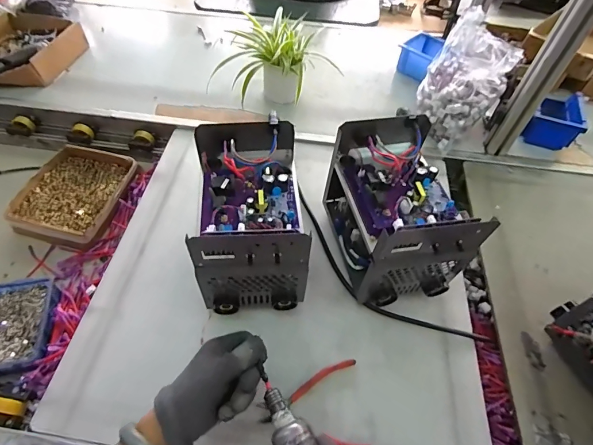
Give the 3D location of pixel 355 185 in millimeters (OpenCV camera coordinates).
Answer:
(91, -57, 570)

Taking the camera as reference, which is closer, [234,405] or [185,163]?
[234,405]

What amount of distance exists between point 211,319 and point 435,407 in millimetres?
342

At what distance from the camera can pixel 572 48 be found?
61.0 centimetres

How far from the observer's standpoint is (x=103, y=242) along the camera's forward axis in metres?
0.737

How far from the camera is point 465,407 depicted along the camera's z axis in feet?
1.724

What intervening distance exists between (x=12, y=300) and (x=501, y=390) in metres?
0.796

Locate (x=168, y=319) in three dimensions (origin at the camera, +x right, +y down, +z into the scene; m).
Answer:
(-0.199, 0.150, 0.569)

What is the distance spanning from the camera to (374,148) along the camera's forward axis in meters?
0.559

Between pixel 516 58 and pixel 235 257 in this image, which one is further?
pixel 516 58

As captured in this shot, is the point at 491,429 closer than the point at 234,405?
No

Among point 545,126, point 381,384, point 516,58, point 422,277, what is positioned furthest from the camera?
point 545,126

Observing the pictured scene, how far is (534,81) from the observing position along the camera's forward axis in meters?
0.668

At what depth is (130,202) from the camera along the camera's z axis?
78.1 centimetres

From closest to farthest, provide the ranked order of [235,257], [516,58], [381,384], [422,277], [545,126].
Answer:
1. [235,257]
2. [381,384]
3. [422,277]
4. [516,58]
5. [545,126]

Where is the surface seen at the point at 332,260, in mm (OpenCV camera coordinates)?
(62, 64, 643)

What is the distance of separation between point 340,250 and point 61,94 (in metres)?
0.779

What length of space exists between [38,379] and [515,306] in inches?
29.46

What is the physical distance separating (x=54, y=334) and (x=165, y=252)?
218mm

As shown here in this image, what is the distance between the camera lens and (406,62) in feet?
3.101

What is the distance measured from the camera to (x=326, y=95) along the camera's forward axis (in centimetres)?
91.6

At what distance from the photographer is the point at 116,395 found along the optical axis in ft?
1.693

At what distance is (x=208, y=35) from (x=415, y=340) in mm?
972
